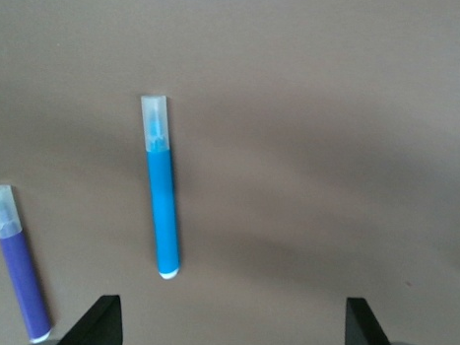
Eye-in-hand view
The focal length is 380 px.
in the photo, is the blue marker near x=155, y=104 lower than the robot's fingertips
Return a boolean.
false
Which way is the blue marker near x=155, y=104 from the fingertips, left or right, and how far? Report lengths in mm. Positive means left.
57
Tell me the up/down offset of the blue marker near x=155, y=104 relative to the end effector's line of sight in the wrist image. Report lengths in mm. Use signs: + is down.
-90
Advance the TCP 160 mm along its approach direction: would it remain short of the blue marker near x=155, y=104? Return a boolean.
false
